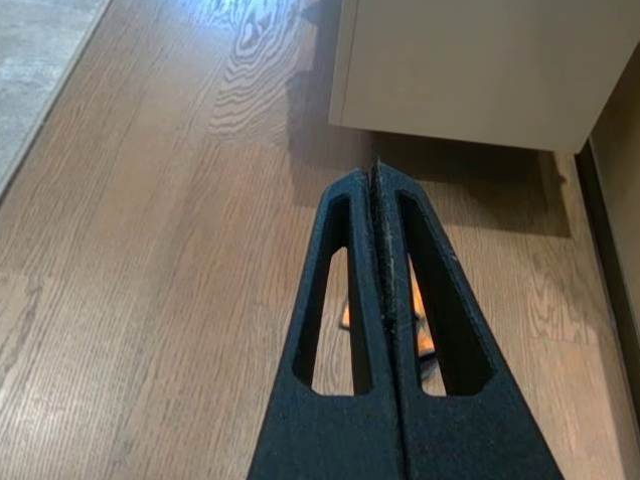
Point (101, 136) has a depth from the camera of 41.4 inches.
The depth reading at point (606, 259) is 37.7 inches.
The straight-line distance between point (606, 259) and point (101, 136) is 32.0 inches.
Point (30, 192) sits 38.2 inches from the camera.
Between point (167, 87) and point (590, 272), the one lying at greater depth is point (167, 87).
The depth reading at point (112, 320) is 33.5 inches.
